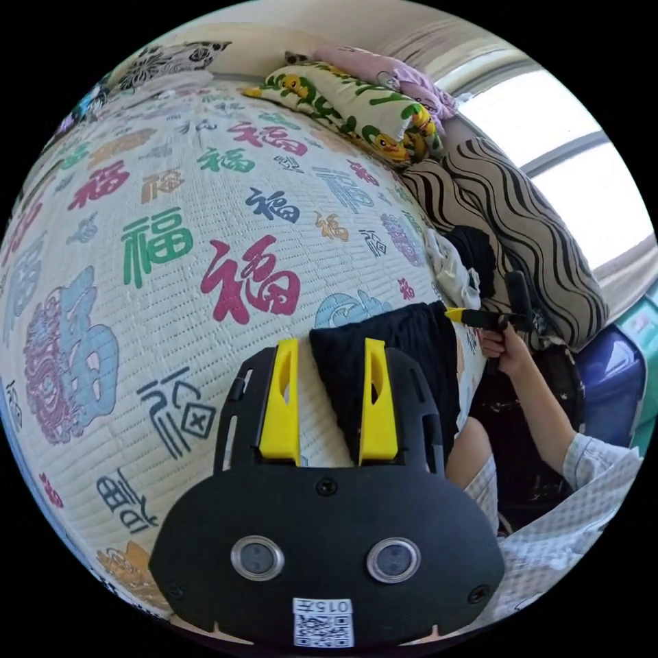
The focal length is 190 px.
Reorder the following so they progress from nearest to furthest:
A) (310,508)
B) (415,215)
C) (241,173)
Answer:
1. (310,508)
2. (241,173)
3. (415,215)

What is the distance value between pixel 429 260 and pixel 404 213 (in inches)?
7.58

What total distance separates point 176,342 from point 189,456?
108 millimetres

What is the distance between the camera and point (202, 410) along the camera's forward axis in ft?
0.482

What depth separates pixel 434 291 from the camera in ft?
1.484

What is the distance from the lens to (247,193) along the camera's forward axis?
0.230 metres

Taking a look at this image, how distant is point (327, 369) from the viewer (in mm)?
209

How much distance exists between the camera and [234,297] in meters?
0.188

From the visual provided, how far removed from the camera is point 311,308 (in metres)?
0.237

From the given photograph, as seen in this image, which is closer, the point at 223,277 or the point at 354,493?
the point at 354,493

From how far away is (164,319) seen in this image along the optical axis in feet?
0.475

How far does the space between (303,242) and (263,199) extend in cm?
10.1

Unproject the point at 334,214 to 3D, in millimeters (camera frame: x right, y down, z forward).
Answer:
(3, -226, 319)

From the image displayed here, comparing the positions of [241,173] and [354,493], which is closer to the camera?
[354,493]

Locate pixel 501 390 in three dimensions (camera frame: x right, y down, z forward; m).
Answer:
(0.652, 0.209, 0.552)

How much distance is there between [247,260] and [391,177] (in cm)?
84.0

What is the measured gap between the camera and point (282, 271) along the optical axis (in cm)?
22.7

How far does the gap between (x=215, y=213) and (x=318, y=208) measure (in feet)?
0.589

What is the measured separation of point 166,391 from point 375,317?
26.5 cm

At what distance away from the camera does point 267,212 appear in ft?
0.787

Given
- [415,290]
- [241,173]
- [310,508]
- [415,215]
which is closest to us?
[310,508]

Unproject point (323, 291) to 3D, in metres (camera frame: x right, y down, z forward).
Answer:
(-0.011, -0.060, 0.254)

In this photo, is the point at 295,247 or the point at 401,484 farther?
the point at 295,247
